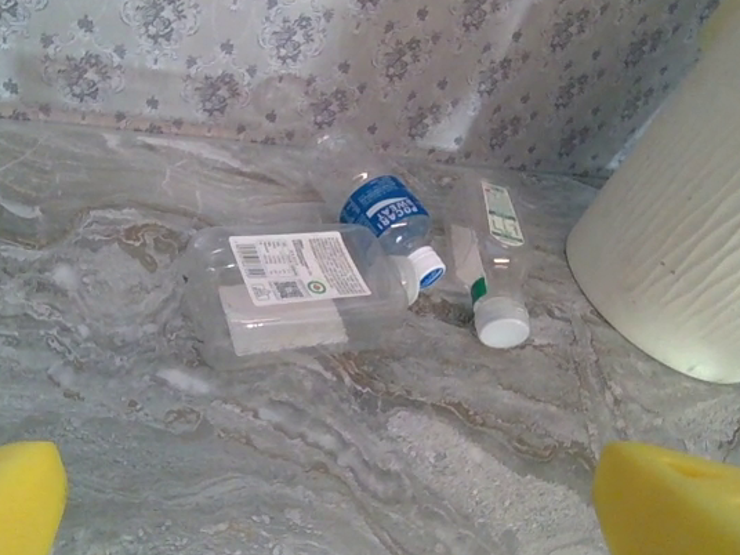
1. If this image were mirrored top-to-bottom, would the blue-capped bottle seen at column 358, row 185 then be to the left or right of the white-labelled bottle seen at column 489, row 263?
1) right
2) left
2) left
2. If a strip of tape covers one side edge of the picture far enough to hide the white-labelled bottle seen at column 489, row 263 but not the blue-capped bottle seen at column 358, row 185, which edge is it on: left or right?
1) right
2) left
1) right
